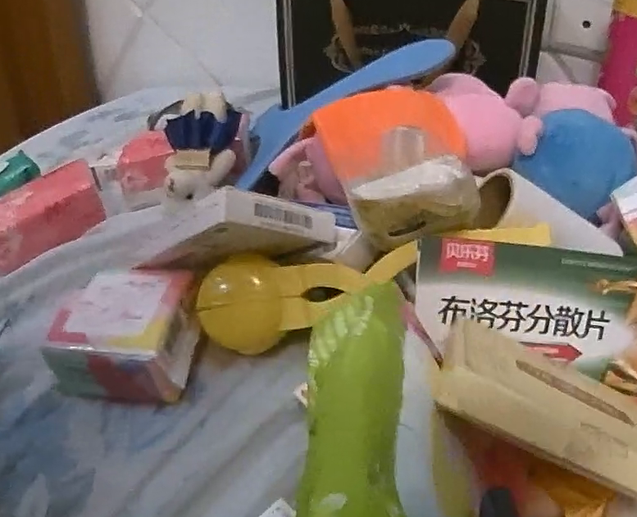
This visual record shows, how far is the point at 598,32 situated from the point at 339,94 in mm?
363

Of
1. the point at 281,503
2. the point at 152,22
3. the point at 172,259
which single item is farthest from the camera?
the point at 152,22

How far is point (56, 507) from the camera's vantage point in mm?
219

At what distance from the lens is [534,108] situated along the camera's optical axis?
37.4 centimetres

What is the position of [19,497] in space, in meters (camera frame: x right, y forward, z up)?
(-0.175, 0.224, -0.117)

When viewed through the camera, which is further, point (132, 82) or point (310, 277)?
point (132, 82)

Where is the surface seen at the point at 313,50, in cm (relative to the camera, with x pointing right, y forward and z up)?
(-1.4, 53.2, 23.2)

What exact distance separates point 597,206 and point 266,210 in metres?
0.222

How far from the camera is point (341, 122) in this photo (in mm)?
342

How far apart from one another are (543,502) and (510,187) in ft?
0.564

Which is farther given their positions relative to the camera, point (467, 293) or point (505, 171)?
point (505, 171)

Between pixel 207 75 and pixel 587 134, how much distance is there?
0.656 metres

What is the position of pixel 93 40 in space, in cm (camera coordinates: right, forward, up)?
(-45.1, 86.2, 44.2)

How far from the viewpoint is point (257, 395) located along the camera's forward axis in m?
0.265

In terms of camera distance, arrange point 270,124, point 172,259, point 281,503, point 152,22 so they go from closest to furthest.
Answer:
point 281,503
point 172,259
point 270,124
point 152,22

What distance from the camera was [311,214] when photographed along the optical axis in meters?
0.263

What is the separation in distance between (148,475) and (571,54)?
62.0 cm

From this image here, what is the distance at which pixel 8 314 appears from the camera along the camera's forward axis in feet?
1.142

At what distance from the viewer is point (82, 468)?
238 millimetres

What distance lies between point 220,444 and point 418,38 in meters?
0.434

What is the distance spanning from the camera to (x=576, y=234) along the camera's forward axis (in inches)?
10.22

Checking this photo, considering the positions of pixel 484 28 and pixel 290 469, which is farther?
pixel 484 28

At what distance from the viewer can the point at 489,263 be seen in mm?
227
